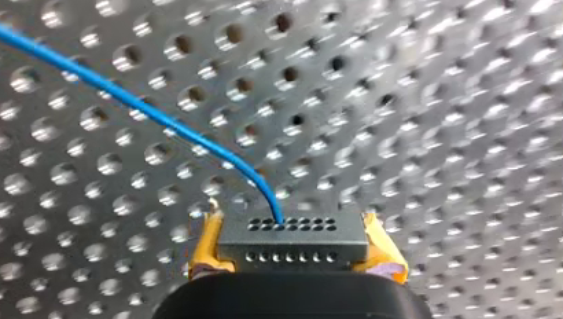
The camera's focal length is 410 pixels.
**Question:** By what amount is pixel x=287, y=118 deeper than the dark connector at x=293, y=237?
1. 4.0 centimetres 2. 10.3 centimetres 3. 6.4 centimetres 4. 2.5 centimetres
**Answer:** 3

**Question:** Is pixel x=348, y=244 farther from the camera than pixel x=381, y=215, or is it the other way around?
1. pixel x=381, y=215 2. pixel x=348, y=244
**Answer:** 1

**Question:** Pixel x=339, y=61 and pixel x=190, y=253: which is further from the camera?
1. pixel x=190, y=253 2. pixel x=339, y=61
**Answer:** 1

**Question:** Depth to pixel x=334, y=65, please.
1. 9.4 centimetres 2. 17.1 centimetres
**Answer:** 2

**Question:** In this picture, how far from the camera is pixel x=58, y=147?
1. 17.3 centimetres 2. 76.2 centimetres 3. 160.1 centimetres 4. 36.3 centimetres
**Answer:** 1

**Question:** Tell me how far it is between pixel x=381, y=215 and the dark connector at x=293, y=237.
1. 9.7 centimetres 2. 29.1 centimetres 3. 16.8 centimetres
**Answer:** 1

